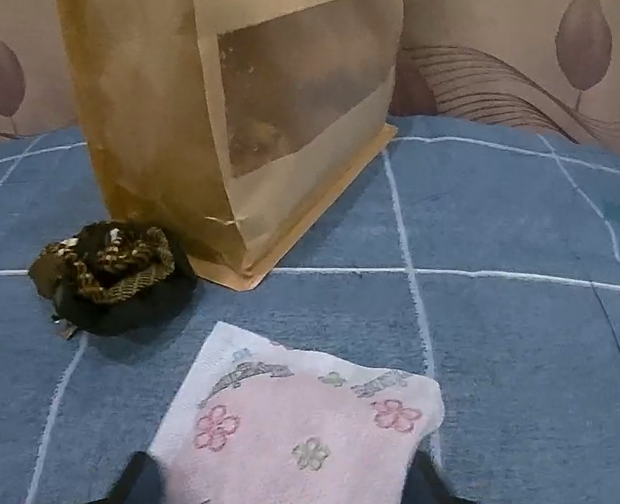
Prompt: Which is further into the scene, the standing paper bag at 239,97 or the blue checked cloth at 533,318?
Response: The blue checked cloth is the farther one.

Prompt: Is the spot at 492,206 farther from the camera than the spot at 132,7, or is it the other way around?
Response: The spot at 492,206, by depth.

Prompt: How much further from the camera does the spot at 190,336 appear to be than the spot at 62,499?
Response: About 49 millimeters further away.

Prompt: The blue checked cloth at 533,318 is how far from the standing paper bag at 239,97?
Response: That's roughly 133 millimeters.

Prompt: I'm checking: the spot at 384,127 further than 100 millimeters from the camera?
Response: yes

